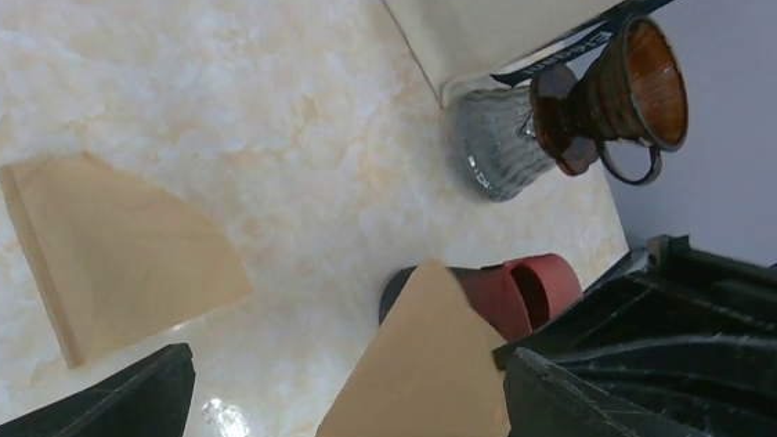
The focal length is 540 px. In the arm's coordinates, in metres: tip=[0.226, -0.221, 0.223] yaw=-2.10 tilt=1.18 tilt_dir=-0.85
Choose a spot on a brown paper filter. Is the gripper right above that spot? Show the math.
Brown paper filter: at (127, 260)
Where the gripper would land: (131, 383)
Error right in the picture ≈ -0.012 m
Error up in the picture ≈ 0.068 m
Picture right, in the arm's axes = (cos(yaw), sin(yaw)) = (cos(-2.10), sin(-2.10)) = (-0.505, -0.863)
Picture up, in the arm's axes = (-sin(yaw), cos(yaw)) = (0.863, -0.505)
Move = error right × picture right + error up × picture up = -0.012 × (-0.505, -0.863) + 0.068 × (0.863, -0.505) = (0.065, -0.024) m
New position = tip + move = (0.226, -0.221) + (0.065, -0.024) = (0.291, -0.245) m
Distance to move = √(0.065² + (-0.024)²) = 0.069 m
Lined up (within 0.02 m)? 0.069 ≥ 0.02, so no
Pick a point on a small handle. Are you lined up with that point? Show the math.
Small handle: at (656, 168)
Where the gripper would land: (131, 383)
Error right in the picture ≈ 0.315 m
Error up in the picture ≈ 0.159 m
Picture right, in the arm's axes = (cos(yaw), sin(yaw)) = (cos(-2.10), sin(-2.10)) = (-0.505, -0.863)
Picture up, in the arm's axes = (-sin(yaw), cos(yaw)) = (0.863, -0.505)
Move = error right × picture right + error up × picture up = 0.315 × (-0.505, -0.863) + 0.159 × (0.863, -0.505) = (-0.022, -0.352) m
New position = tip + move = (0.226, -0.221) + (-0.022, -0.352) = (0.204, -0.573) m
Distance to move = √((-0.022)² + (-0.352)²) = 0.353 m
Lined up (within 0.02 m)? 0.353 ≥ 0.02, so no
